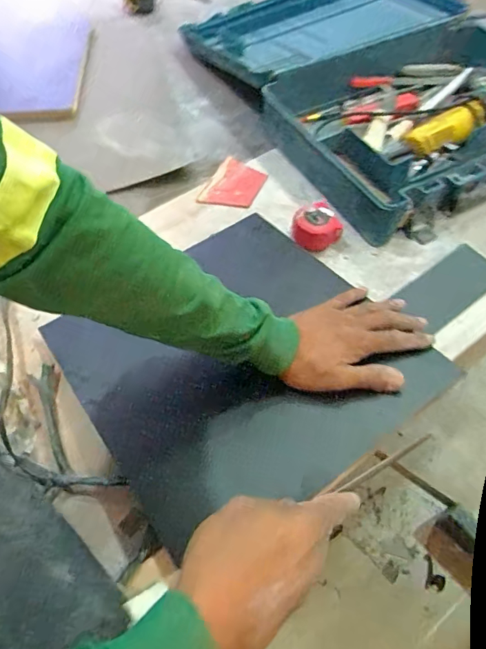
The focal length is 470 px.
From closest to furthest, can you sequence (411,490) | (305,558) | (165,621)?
(165,621) → (305,558) → (411,490)

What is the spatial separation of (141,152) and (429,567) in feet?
2.808

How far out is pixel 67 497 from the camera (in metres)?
0.508

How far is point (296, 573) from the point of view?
30.4cm

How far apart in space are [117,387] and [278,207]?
40.1 centimetres

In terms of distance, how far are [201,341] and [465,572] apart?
0.665 meters

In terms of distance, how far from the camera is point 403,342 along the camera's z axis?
1.720 feet

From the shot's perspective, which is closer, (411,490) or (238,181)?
(238,181)

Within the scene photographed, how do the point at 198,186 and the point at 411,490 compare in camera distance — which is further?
the point at 411,490

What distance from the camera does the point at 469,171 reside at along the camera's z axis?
705 millimetres

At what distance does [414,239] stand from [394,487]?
0.466 m

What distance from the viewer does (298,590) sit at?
30.6 cm

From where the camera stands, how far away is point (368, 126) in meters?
0.825

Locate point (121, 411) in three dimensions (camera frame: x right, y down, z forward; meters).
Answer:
(-0.134, 0.096, 0.519)

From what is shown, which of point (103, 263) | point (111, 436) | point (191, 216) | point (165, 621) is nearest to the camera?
point (165, 621)

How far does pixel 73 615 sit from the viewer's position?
1.126 ft

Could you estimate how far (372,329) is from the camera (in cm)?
53.4

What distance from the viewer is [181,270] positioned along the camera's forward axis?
0.420 metres

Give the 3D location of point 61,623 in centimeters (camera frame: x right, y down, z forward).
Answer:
(-13.0, 21.5, 33.8)

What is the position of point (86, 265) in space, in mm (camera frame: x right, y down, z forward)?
(-122, -46, 368)

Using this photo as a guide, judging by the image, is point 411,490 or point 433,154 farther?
point 411,490

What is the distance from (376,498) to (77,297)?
2.297 feet

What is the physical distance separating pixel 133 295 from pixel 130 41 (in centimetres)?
94.8
